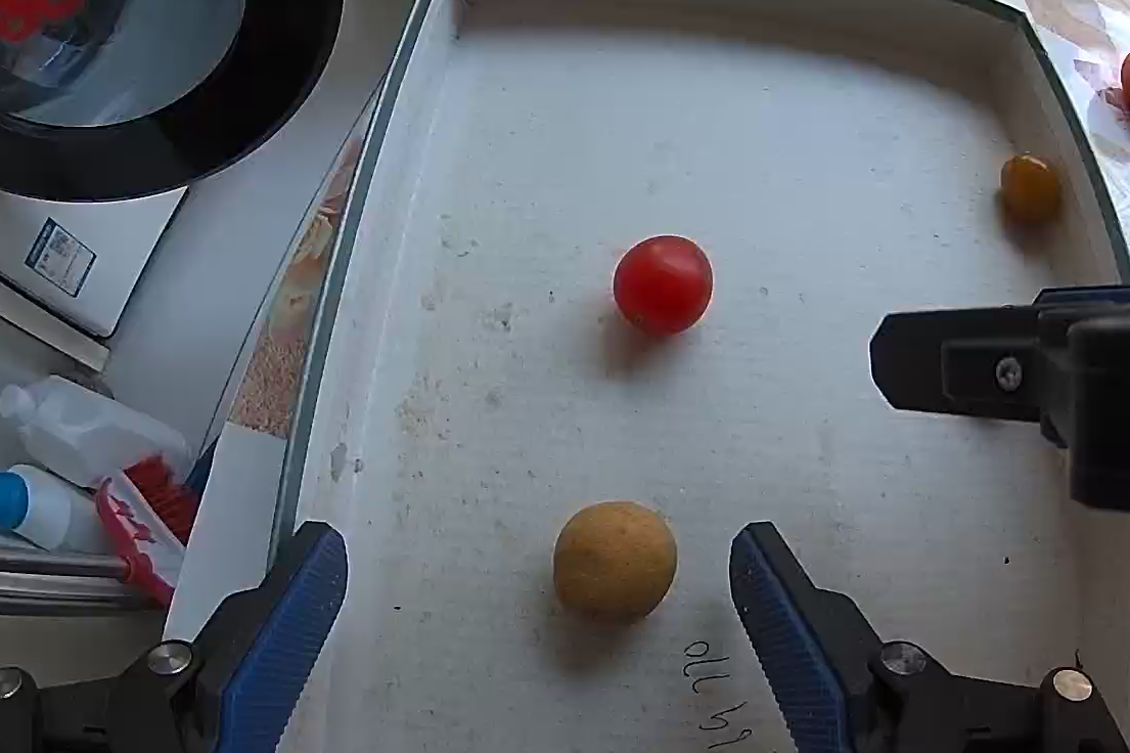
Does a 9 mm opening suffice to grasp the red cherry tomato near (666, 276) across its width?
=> no
